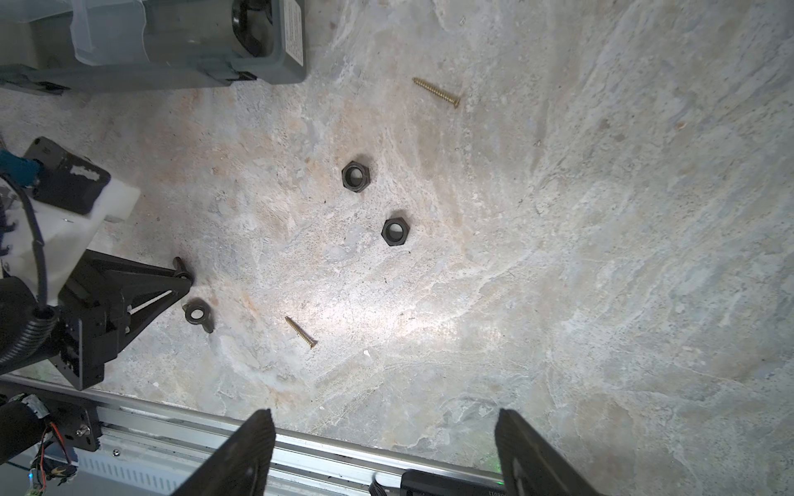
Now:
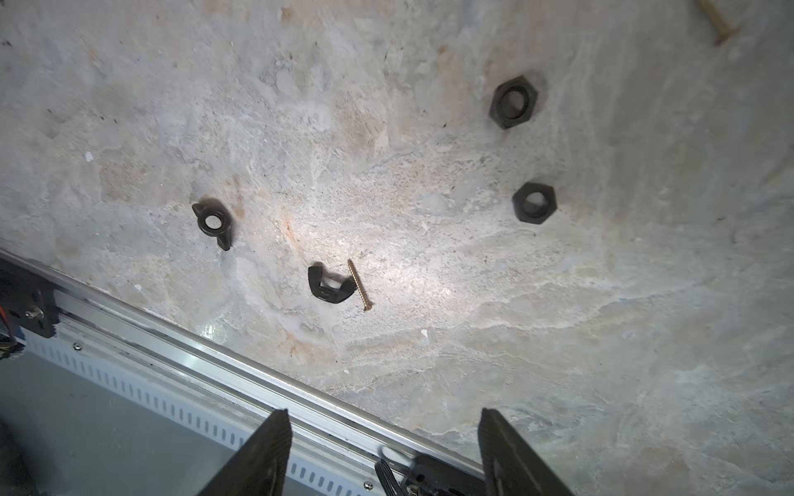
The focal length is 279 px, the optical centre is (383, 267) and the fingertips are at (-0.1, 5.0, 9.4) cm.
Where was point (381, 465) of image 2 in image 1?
[375, 490]
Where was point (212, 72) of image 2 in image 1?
[180, 216]
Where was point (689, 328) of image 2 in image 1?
[549, 285]
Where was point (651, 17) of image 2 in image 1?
[413, 106]
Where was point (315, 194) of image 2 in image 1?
[260, 272]
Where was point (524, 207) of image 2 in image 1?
[391, 236]
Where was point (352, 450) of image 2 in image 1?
[349, 486]
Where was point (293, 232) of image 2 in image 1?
[253, 304]
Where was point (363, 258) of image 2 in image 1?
[305, 307]
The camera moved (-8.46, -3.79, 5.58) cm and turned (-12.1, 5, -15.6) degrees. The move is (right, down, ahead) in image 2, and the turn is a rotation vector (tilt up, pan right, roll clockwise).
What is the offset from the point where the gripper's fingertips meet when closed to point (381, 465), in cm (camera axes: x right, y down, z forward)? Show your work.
In image 1: (375, 490)
Lens distortion: small
With the camera's turn undone = (375, 490) rotated by (12.1, -5, 15.6) degrees = (308, 397)
Shift in x = 308 - 381 = -73 px
Pixels from centre = 308 - 383 = -75 px
Depth = (focal length · move right - pixels from centre · move ahead) / shift = (279 · (-8.46) - (-75) · 5.58) / (-73) = (-2360.34 - (-418.5)) / (-73) = -1941.84 / (-73) = 26.6 cm
Right of the camera ≈ -0.2 cm
Down from the camera ≈ 17.6 cm
Offset = (right, down, depth) - fingertips = (-0.2, 17.6, 26.6) - (-0.1, 5.0, 9.4) = (-0.1, 12.6, 17.2) cm
Between the fingers? no
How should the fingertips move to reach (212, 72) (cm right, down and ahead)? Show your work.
In image 1: (180, 216)
Lens distortion: small
With the camera's turn undone = (180, 216) rotated by (12.1, -5, 15.6) degrees = (153, 79)
Shift in x = 153 - 212 = -59 px
Pixels from centre = 153 - 383 = -230 px
Depth = (focal length · move right - pixels from centre · move ahead) / shift = (279 · (-8.46) - (-230) · 5.58) / (-59) = (-2360.34 - (-1283.4)) / (-59) = -1076.94 / (-59) = 18.3 cm
Right of the camera ≈ -11.2 cm
Down from the camera ≈ -12.0 cm
Offset = (right, down, depth) - fingertips = (-11.2, -12.0, 18.3) - (-0.1, 5.0, 9.4) = (-11.1, -17.0, 8.9) cm
Between the fingers? no
